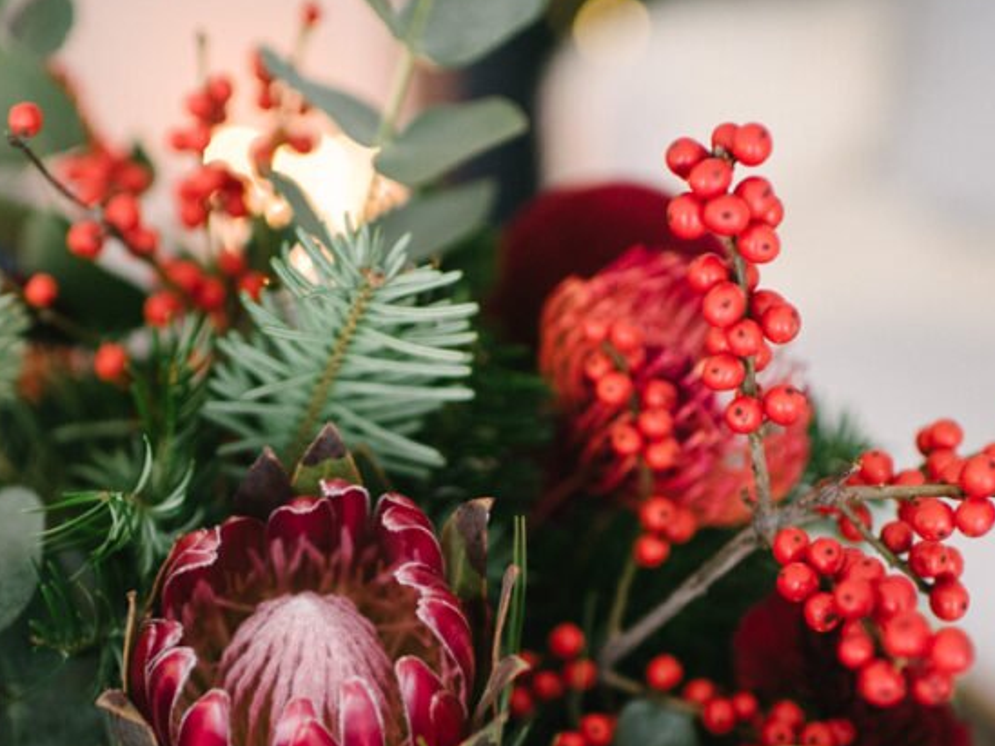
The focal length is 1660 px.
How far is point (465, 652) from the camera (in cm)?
32.5
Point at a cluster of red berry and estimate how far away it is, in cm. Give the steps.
Location: (738, 271)
Edges: (714, 129), (759, 427)
Apparent size = sqrt((759 - 714)**2 + (427 - 129)**2) = 301 px
Physical size ~ 5.7 cm
Depth = focal length * physical size / apparent size = 1660 * 5.7 / 301 = 31.4 cm
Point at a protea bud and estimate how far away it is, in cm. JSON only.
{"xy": [305, 659], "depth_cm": 33.0}
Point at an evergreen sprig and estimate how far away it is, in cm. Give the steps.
Location: (347, 354)
Edges: (206, 416), (472, 302)
Apparent size = sqrt((472 - 206)**2 + (416 - 302)**2) = 289 px
Physical size ~ 6.3 cm
Depth = focal length * physical size / apparent size = 1660 * 6.3 / 289 = 36.2 cm
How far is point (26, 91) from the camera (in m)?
0.424
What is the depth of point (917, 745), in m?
0.378
